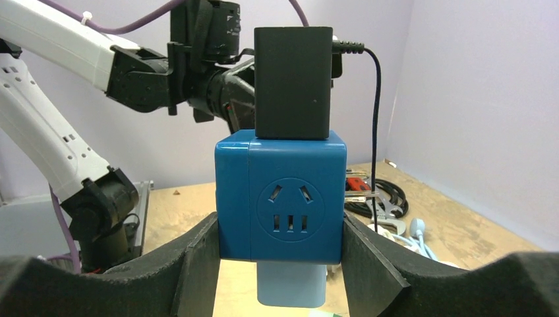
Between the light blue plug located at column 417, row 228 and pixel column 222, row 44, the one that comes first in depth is pixel column 222, row 44.
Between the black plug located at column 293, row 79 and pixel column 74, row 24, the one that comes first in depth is the black plug located at column 293, row 79.
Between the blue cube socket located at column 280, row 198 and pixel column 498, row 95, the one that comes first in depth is the blue cube socket located at column 280, row 198.
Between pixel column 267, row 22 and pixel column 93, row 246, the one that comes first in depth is pixel column 93, row 246.
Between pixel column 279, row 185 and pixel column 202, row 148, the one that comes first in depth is pixel column 279, row 185.
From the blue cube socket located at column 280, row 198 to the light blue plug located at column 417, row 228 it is 50.5 centimeters.
